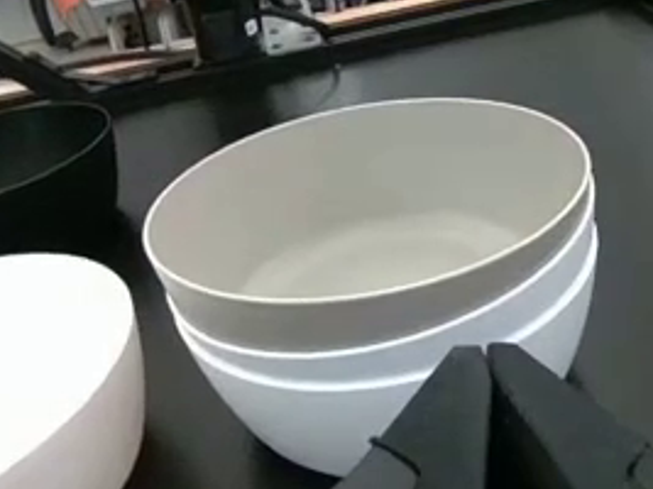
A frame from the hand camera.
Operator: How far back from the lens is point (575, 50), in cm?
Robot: 61.0 centimeters
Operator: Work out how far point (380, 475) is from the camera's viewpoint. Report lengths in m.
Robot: 0.067 meters
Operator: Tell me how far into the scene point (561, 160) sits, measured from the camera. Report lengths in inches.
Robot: 11.6 inches
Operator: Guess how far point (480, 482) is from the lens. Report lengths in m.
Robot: 0.066 meters
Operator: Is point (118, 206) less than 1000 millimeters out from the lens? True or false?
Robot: true
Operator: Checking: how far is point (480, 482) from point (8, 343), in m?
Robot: 0.334 meters
